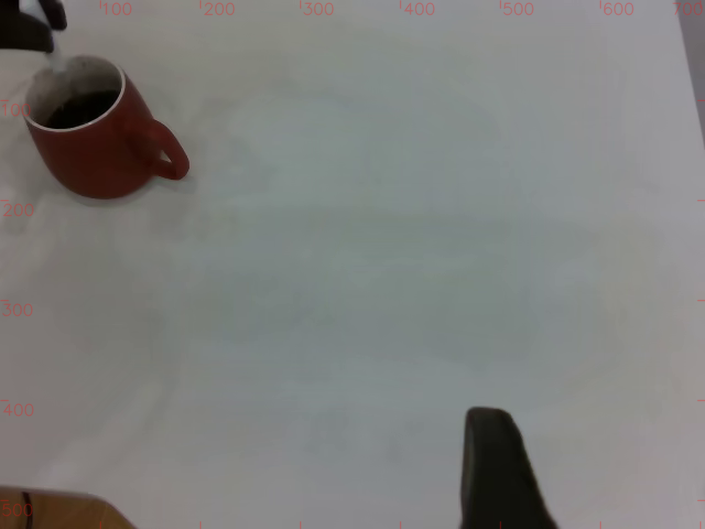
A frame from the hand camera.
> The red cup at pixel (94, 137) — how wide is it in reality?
9.9 centimeters
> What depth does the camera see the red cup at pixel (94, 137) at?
51.1 centimeters
